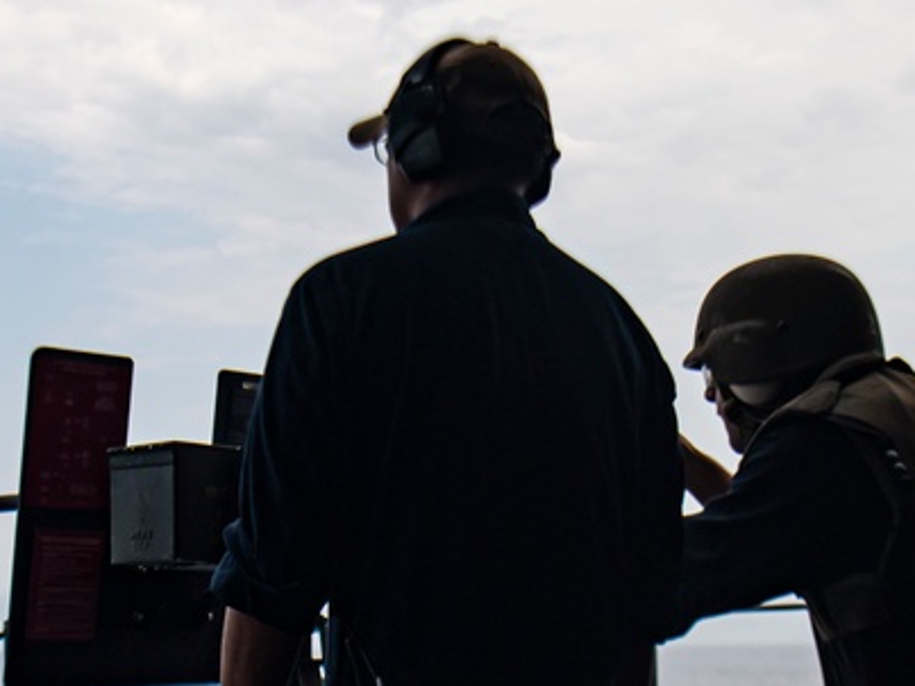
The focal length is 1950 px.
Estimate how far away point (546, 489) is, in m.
2.20
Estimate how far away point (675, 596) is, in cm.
240.5
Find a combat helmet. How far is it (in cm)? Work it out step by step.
Location: (782, 321)
Endpoints: (693, 341), (870, 303)
Span in pixels = sqrt((870 - 693)^2 + (341 - 303)^2) = 181 px
True span: about 25.7 cm
Depth = focal length * true span / span in pixels = 1950 * 25.7 / 181 = 276.9 cm
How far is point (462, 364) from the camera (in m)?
2.20
